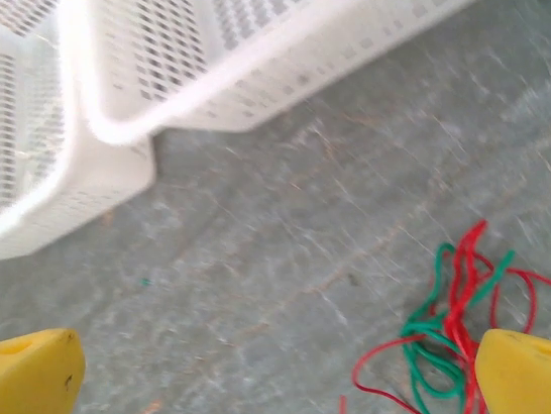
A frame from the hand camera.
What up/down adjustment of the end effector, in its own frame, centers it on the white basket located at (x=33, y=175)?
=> down by 9.0 cm
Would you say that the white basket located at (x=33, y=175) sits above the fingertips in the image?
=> yes
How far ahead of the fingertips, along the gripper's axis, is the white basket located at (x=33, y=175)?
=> 32.6 cm
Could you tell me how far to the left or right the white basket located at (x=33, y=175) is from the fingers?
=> left by 26.7 cm
